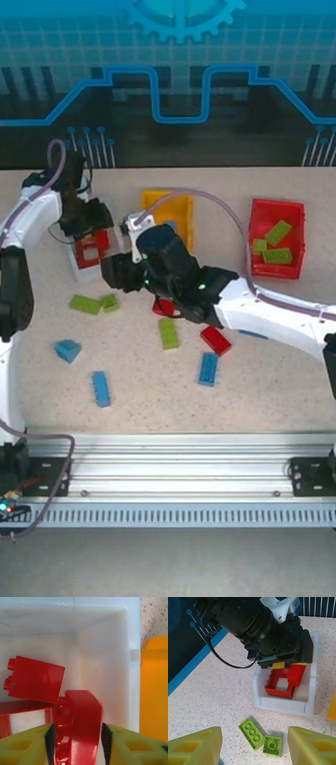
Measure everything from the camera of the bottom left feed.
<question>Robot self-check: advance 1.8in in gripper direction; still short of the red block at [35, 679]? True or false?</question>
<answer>False.</answer>
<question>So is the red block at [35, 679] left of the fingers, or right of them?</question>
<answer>The red block at [35, 679] is positioned to the gripper's left.</answer>
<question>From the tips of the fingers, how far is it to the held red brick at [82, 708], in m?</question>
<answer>The gap between the jaw tips and the held red brick at [82, 708] is about 0.016m.</answer>
